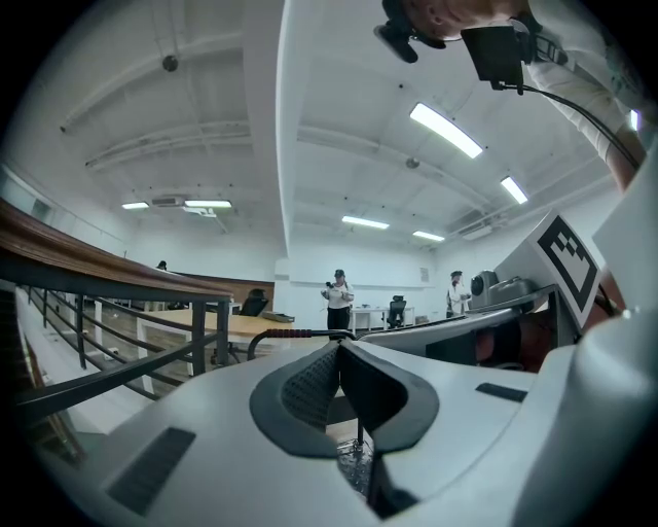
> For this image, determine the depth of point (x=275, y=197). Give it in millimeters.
~1738 mm.
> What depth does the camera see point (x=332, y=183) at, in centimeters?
~324 cm.
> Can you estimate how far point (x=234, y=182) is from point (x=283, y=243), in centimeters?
~184 cm.
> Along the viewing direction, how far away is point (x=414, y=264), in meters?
~5.53 m.
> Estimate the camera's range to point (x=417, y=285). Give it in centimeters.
~541 cm.
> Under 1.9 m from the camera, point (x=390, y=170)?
No.
